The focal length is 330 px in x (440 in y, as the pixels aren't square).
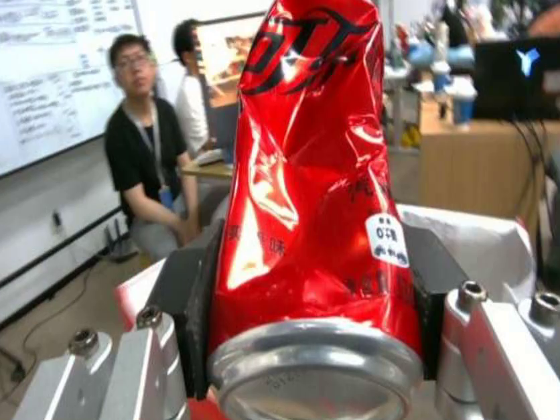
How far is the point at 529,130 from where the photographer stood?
4.514 feet

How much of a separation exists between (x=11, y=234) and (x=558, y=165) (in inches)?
118.39

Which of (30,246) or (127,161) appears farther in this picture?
(30,246)

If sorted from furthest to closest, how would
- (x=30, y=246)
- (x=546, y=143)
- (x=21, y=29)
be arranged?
(x=30, y=246)
(x=21, y=29)
(x=546, y=143)

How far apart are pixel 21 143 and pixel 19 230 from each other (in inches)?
19.87

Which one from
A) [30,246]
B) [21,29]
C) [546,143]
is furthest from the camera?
[30,246]

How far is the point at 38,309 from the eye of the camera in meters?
1.94

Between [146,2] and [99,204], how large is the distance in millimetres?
1198

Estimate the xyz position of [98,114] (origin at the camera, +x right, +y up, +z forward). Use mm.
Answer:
(-1243, 491, 2173)

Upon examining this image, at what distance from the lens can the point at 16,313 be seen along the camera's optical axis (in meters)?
1.98

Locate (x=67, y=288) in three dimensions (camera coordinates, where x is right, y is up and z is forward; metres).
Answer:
(-1.389, -0.386, 2.068)

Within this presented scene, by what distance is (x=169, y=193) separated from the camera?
1695mm

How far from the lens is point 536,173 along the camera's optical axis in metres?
1.40

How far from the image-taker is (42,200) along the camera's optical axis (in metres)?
2.16

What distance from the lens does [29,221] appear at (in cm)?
211.7

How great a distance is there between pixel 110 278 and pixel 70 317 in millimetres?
339

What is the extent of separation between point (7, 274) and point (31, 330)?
0.48 meters

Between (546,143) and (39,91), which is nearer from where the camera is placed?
(546,143)

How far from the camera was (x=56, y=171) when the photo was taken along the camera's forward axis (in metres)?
2.21

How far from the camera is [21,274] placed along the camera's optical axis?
2.05 meters

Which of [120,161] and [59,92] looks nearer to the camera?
[120,161]

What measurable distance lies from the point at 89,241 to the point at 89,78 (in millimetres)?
918

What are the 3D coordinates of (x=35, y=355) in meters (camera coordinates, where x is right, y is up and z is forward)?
(-1.299, -0.579, 1.661)
